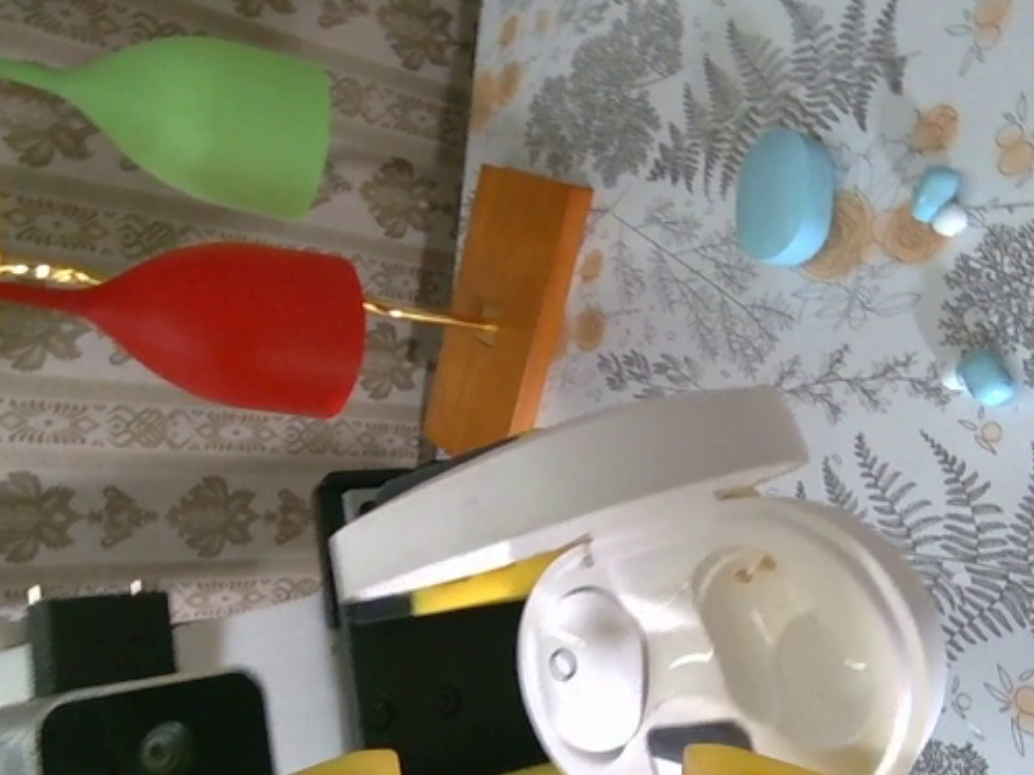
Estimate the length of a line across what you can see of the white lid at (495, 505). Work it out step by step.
Real span: about 5.2 cm
Edges: (333, 557), (789, 412)
Span in pixels = sqrt((789 - 333)^2 + (557 - 412)^2) = 478 px
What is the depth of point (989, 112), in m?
0.308
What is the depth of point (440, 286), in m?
0.741
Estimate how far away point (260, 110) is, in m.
0.393
